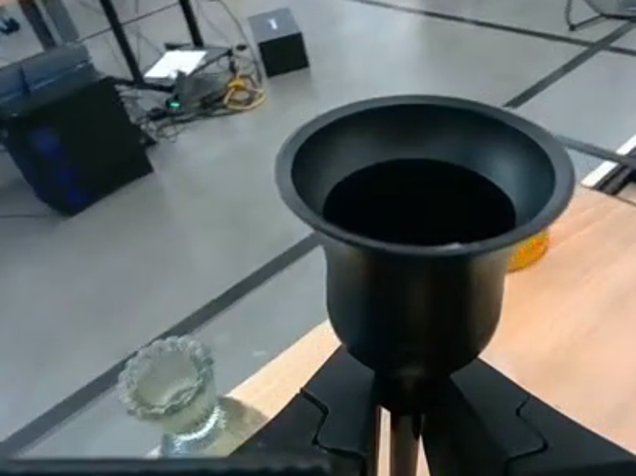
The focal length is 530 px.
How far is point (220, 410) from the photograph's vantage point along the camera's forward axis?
0.710 feet

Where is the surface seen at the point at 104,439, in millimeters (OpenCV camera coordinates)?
(-594, 565, 1484)

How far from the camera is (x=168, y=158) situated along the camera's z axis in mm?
2667

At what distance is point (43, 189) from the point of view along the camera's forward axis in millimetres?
2345

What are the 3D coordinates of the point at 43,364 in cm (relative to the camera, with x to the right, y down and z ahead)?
(-90.0, 41.8, 176.3)

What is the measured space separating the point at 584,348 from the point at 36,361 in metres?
1.883

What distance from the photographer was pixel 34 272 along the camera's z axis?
2.158m

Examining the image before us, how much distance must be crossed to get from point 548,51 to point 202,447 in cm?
304.3

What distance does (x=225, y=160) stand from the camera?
2551 mm

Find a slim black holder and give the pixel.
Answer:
[420, 239]

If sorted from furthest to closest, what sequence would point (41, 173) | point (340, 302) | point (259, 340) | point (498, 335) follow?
point (41, 173) → point (259, 340) → point (498, 335) → point (340, 302)

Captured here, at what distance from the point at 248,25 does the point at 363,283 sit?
377.9 cm

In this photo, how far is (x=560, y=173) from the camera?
0.068 m

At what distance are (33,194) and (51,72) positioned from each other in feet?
2.048

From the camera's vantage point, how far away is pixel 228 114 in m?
2.910

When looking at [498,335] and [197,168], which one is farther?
[197,168]

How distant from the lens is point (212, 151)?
2.629 metres

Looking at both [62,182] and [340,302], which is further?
[62,182]
